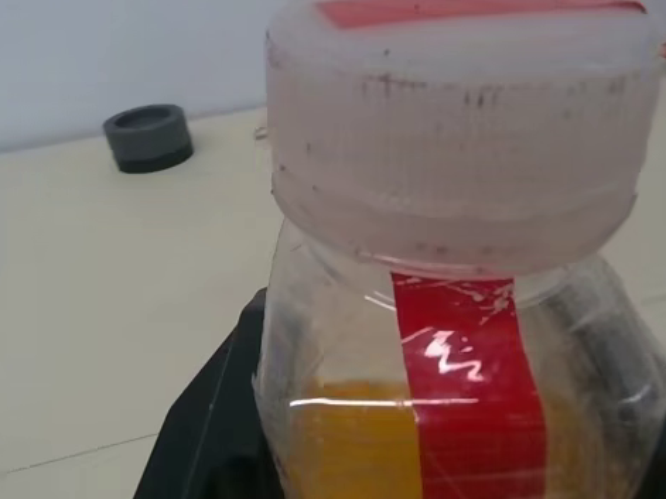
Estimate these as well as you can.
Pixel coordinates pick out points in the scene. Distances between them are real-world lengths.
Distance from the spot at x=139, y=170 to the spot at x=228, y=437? 41.6 centimetres
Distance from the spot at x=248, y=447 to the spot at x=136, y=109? 46.1 centimetres
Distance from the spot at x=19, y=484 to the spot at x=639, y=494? 22.3 centimetres
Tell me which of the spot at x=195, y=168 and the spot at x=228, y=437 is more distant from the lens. The spot at x=195, y=168
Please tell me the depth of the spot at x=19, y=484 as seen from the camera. 21.7 centimetres
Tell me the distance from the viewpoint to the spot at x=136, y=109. 47.5 centimetres
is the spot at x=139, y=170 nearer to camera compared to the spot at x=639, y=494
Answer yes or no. No
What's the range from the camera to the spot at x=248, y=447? 6.3 centimetres
